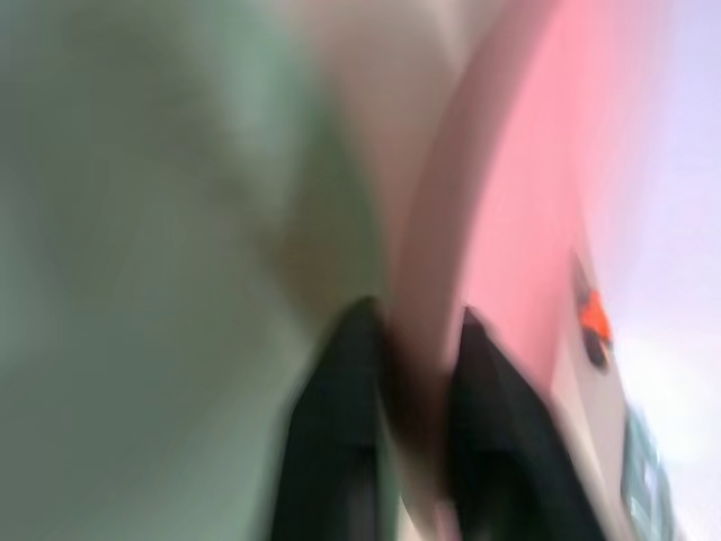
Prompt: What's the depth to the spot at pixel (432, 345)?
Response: around 7.4 cm

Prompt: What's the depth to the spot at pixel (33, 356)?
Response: around 8.5 cm

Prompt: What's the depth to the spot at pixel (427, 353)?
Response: around 7.3 cm

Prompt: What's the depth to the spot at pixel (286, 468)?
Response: around 6.1 cm

